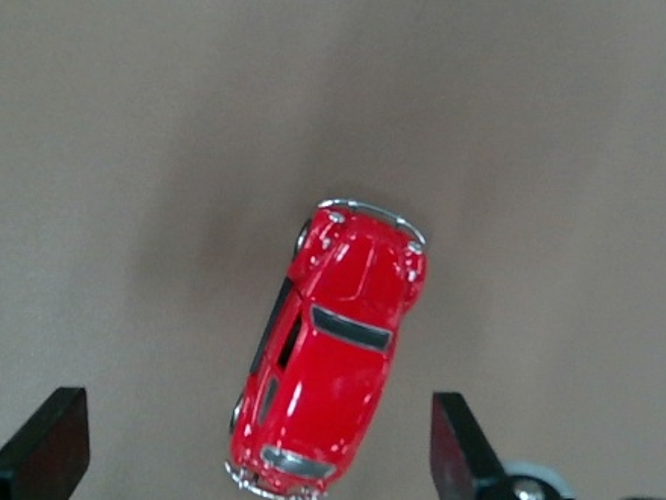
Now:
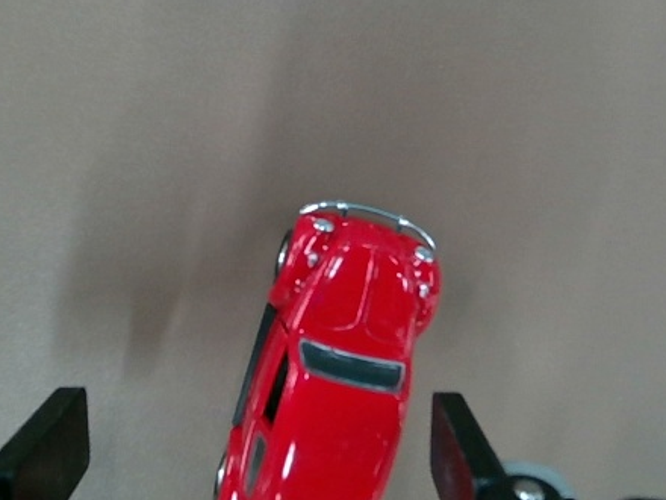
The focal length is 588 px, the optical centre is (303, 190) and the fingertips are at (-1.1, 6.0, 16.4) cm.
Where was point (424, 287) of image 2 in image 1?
[412, 273]
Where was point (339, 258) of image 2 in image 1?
[347, 245]
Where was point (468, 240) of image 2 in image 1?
[459, 238]
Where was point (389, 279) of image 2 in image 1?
[386, 265]
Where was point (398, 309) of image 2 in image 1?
[391, 289]
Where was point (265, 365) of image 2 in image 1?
[281, 325]
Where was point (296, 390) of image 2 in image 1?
[305, 343]
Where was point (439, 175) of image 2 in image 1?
[438, 181]
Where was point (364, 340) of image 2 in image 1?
[361, 310]
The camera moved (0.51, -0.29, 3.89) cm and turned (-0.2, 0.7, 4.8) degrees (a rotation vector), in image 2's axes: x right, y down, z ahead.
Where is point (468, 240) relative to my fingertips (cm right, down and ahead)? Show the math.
Same point in image 1: (459, 238)
Lens distortion: small
Corrected for the turn = (459, 238) rotated by (0.2, -0.7, -4.8) degrees = (455, 223)
Disparity in y = 223 − 240 = -17 px
Pixels from centre = 223 − 190 = 33 px
Depth = (focal length × move down − pixels from centre × move ahead) ÷ disparity = (588 × (-0.29) − 33 × 3.89) ÷ (-17) = (-170.52 − 128.37) ÷ (-17) = -298.89 ÷ (-17) = 17.6 cm
Right of the camera = (x − centre x) × depth ÷ focal length = (468 − 303) × 17.6 ÷ 588 = 4.9 cm
Down from the camera = (y − centre y) × depth ÷ focal length = (240 − 190) × 17.6 ÷ 588 = 1.5 cm
From the fingertips = (right, down, depth) − fingertips = (4.9, 1.5, 17.6) − (-1.1, 6.0, 16.4) = (6.0, -4.5, 1.2) cm
Between the fingers? no
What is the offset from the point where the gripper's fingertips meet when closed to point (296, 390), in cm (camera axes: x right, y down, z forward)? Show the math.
Same point in image 1: (305, 343)
Lens distortion: small
Corrected for the turn = (305, 343) rotated by (0.2, -0.7, -4.8) degrees = (311, 340)
Disparity in y = 340 − 390 = -50 px
Pixels from centre = 340 − 190 = 150 px
Depth = (focal length × move down − pixels from centre × move ahead) ÷ disparity = (588 × (-0.29) − 150 × 3.89) ÷ (-50) = (-170.52 − 583.5) ÷ (-50) = -754.02 ÷ (-50) = 15.1 cm
Right of the camera = (x − centre x) × depth ÷ focal length = (296 − 303) × 15.1 ÷ 588 = -0.2 cm
Down from the camera = (y − centre y) × depth ÷ focal length = (390 − 190) × 15.1 ÷ 588 = 5.1 cm
From the fingertips = (right, down, depth) − fingertips = (-0.2, 5.1, 15.1) − (-1.1, 6.0, 16.4) = (0.9, -0.9, -1.3) cm
Between the fingers? yes
